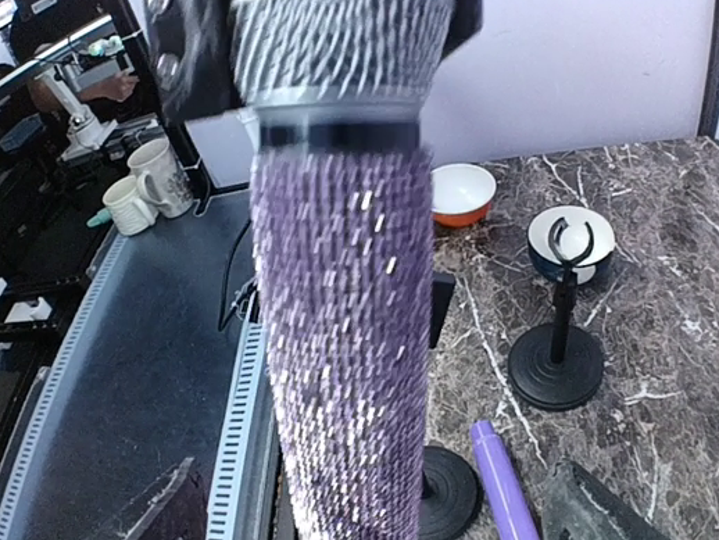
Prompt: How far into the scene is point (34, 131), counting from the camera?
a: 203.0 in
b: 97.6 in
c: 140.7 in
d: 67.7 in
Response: b

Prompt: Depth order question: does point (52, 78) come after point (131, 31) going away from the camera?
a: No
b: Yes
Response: b

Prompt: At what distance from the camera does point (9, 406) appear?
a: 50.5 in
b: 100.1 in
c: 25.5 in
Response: c

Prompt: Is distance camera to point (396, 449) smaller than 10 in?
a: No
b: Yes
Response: b

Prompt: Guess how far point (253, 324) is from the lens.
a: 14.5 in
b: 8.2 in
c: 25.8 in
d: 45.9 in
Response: c

